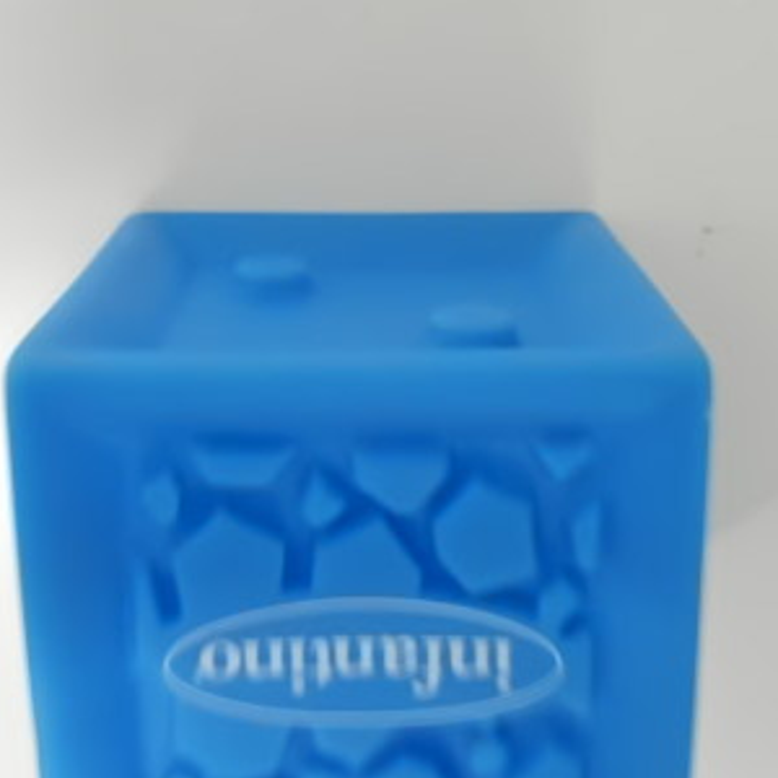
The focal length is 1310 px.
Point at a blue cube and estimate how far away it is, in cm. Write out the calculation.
Position in the image: (359, 473)
Edge pixels: (24, 578), (698, 578)
Size in pixels = 698 − 24 = 674 px
Real size ≈ 5.4 cm
Depth = focal length × real size ÷ size in pixels = 1310 × 5.4 ÷ 674 = 10.5 cm
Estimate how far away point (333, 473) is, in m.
0.10
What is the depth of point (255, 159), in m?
0.14
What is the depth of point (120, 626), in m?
0.11
